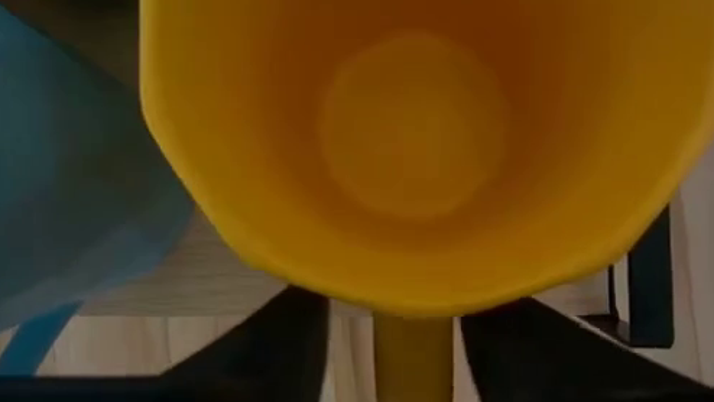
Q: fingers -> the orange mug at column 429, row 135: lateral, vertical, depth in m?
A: 0.008 m right, 0.032 m up and 0.027 m forward in the hand's frame.
